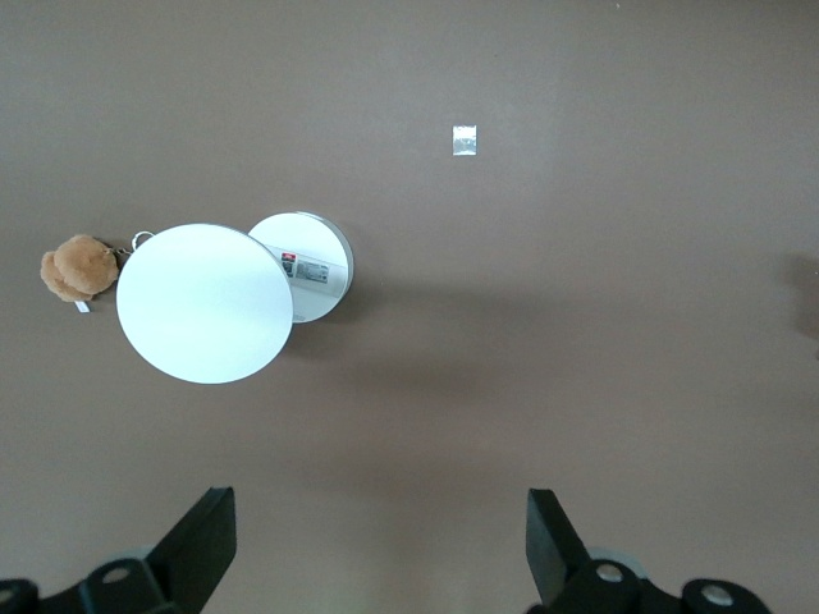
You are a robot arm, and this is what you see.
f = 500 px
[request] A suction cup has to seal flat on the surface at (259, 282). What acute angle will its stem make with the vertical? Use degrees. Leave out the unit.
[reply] 12
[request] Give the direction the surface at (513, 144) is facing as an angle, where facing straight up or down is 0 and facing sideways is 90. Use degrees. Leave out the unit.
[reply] 0
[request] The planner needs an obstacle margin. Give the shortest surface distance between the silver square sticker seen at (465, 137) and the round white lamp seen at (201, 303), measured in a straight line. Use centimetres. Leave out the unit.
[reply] 14
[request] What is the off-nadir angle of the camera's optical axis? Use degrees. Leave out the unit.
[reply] 13
